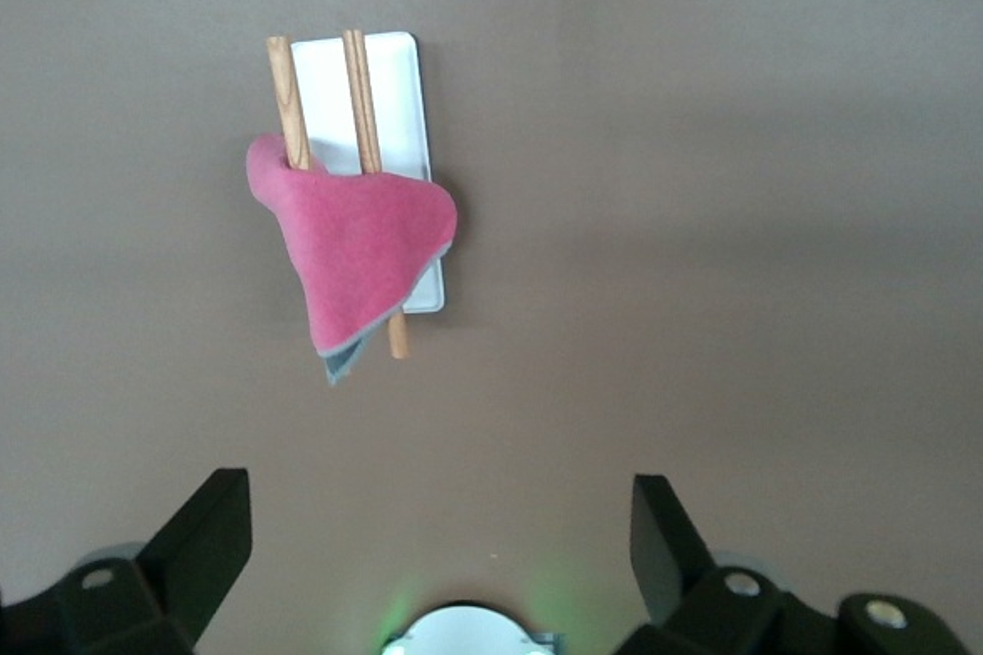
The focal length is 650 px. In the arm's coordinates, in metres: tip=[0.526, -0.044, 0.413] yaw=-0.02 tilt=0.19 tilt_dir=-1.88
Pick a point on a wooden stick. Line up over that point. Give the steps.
Wooden stick: pixel (288, 103)
Going straight down, the gripper lands at: (496, 207)
Offset right in the image ~ -0.141 m
Offset up in the image ~ 0.094 m
Image right, in the arm's axes = (cos(yaw), sin(yaw)) = (cos(-0.02), sin(-0.02)) = (1.000, -0.020)
Image up, in the arm's axes = (-sin(yaw), cos(yaw)) = (0.020, 1.000)
Move = offset right * image right + offset up * image up = -0.141 * (1.000, -0.020) + 0.094 * (0.020, 1.000) = (-0.139, 0.097) m
Target = tip + move = (0.526, -0.044) + (-0.139, 0.097) = (0.387, 0.053) m
Distance to move = sqrt((-0.139)**2 + 0.097**2) = 0.169 m
Lined up before the move (within 0.02 m)? 0.169 >= 0.02, so no
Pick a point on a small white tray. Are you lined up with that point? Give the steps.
Small white tray: pixel (394, 49)
Going straight down, the gripper lands at: (496, 207)
Offset right in the image ~ -0.081 m
Offset up in the image ~ 0.132 m
Image right, in the arm's axes = (cos(yaw), sin(yaw)) = (cos(-0.02), sin(-0.02)) = (1.000, -0.020)
Image up, in the arm's axes = (-sin(yaw), cos(yaw)) = (0.020, 1.000)
Move = offset right * image right + offset up * image up = -0.081 * (1.000, -0.020) + 0.132 * (0.020, 1.000) = (-0.078, 0.134) m
Target = tip + move = (0.526, -0.044) + (-0.078, 0.134) = (0.448, 0.090) m
Distance to move = sqrt((-0.078)**2 + 0.134**2) = 0.155 m
Lined up (within 0.02 m)? 0.155 >= 0.02, so no
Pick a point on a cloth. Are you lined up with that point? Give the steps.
Cloth: pixel (364, 233)
Going straight down, the gripper lands at: (496, 207)
Offset right in the image ~ -0.088 m
Offset up in the image ~ 0.005 m (measured in the arm's xy plane; from this camera angle, the point appears below the landing spot)
Image right, in the arm's axes = (cos(yaw), sin(yaw)) = (cos(-0.02), sin(-0.02)) = (1.000, -0.020)
Image up, in the arm's axes = (-sin(yaw), cos(yaw)) = (0.020, 1.000)
Move = offset right * image right + offset up * image up = -0.088 * (1.000, -0.020) + 0.005 * (0.020, 1.000) = (-0.088, 0.007) m
Target = tip + move = (0.526, -0.044) + (-0.088, 0.007) = (0.438, -0.037) m
Distance to move = sqrt((-0.088)**2 + 0.007**2) = 0.088 m
Lined up (within 0.02 m)? 0.088 >= 0.02, so no
